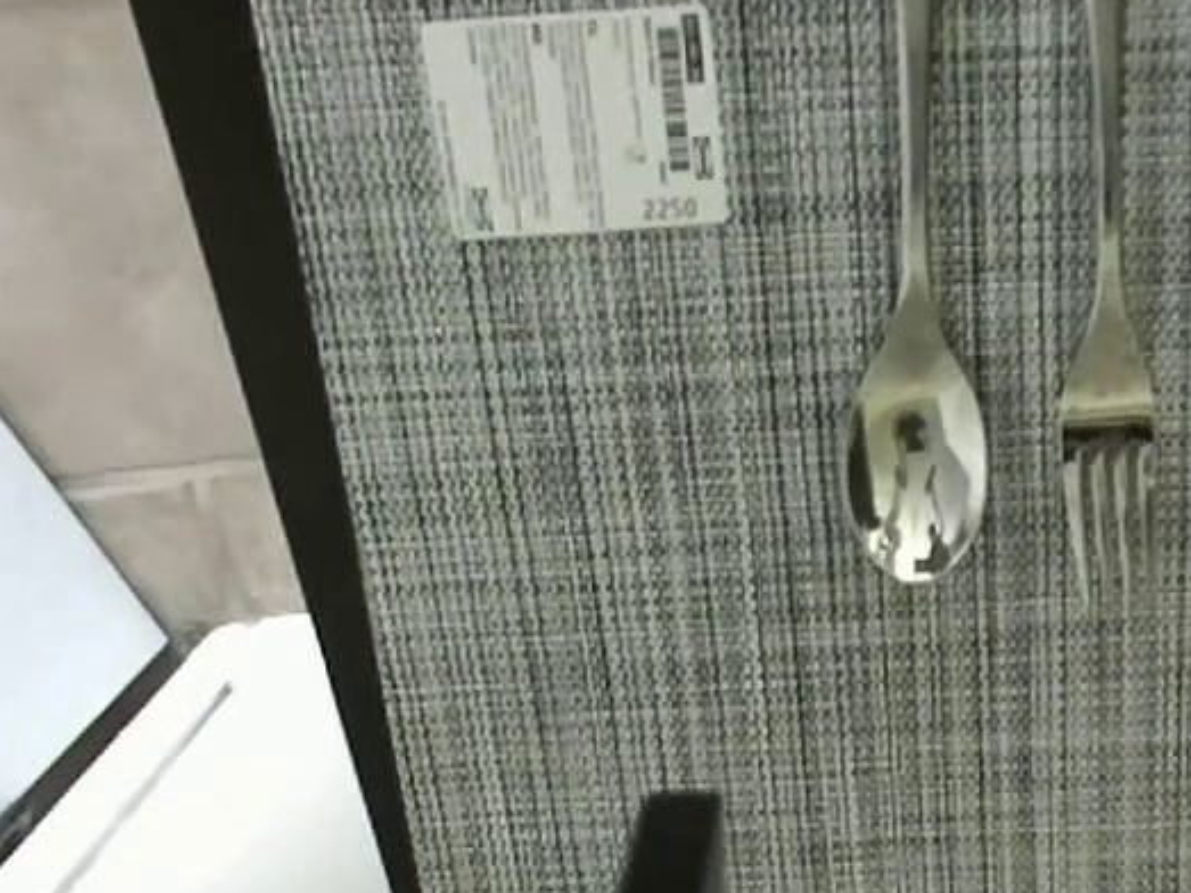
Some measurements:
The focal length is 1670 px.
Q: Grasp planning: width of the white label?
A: Approx. 0.04 m.
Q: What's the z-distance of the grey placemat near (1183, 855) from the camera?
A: Approx. 0.44 m.
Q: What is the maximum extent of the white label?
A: Approx. 0.06 m.
